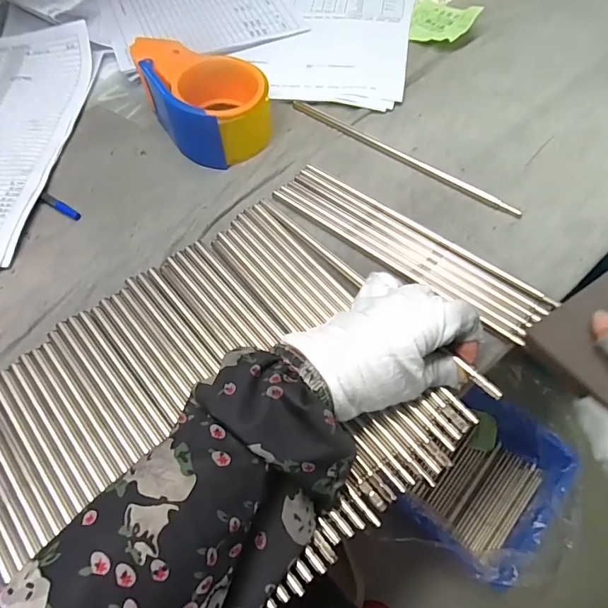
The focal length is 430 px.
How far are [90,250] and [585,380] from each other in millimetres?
359

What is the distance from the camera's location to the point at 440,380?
0.888ft

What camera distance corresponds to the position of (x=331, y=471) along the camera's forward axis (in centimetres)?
22.4

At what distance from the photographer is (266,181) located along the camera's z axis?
0.382 metres

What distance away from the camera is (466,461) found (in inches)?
37.85

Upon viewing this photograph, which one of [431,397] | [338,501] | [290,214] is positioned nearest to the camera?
[338,501]

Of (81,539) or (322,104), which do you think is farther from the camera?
(322,104)

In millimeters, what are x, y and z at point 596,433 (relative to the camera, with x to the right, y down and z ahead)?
(147, 65, 218)

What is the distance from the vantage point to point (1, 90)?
0.466 m

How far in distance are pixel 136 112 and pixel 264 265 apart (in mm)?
246

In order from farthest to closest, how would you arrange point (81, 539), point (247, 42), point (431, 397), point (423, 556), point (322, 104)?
1. point (423, 556)
2. point (247, 42)
3. point (322, 104)
4. point (431, 397)
5. point (81, 539)

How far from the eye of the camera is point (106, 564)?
0.173 metres

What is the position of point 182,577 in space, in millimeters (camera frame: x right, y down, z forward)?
(-52, 117, 184)

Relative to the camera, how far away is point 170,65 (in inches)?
15.18

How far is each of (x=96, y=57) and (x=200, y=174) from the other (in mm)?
217

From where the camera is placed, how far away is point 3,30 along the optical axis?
1.739 ft

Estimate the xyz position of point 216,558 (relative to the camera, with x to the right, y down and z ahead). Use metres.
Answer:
(-0.040, 0.116, 0.197)

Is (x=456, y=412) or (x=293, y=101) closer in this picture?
(x=456, y=412)

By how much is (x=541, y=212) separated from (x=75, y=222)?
0.395 meters

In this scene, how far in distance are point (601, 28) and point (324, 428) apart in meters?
0.548

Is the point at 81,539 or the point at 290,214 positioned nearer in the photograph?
the point at 81,539

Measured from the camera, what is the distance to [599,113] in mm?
406

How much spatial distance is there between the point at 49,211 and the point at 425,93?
0.372m
